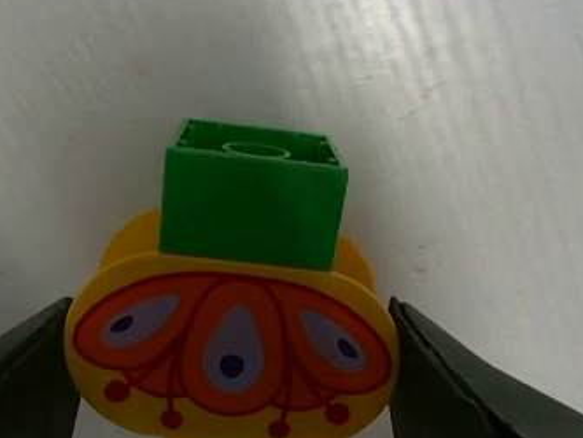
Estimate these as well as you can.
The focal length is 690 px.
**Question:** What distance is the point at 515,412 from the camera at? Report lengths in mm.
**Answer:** 88

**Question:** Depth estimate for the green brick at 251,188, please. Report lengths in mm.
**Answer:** 116

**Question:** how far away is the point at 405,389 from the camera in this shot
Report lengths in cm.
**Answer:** 12.7

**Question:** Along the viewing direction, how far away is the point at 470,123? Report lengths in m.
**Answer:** 0.150

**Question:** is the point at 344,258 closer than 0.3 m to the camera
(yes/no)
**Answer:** Yes

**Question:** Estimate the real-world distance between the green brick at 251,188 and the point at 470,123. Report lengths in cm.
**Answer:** 5.9

